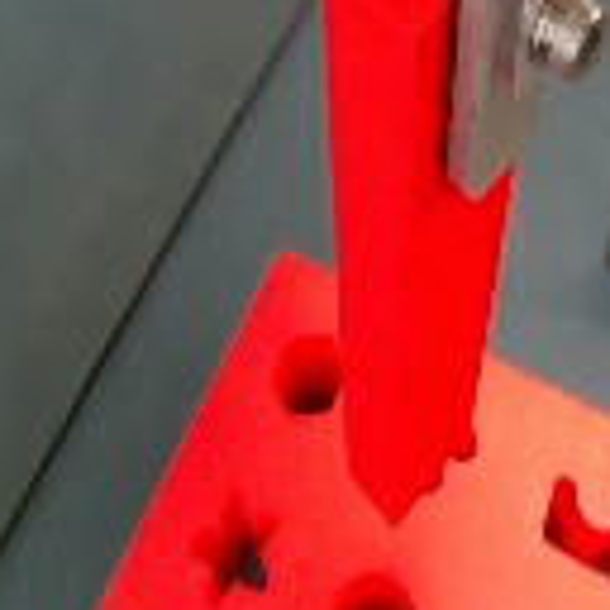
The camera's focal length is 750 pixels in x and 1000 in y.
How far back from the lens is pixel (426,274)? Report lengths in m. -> 0.155
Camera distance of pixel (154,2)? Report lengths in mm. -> 461
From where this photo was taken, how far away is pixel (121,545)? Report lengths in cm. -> 39.1
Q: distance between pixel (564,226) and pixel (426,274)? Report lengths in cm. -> 32.2
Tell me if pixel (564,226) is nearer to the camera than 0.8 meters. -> Yes
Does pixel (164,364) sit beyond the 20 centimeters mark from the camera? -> Yes
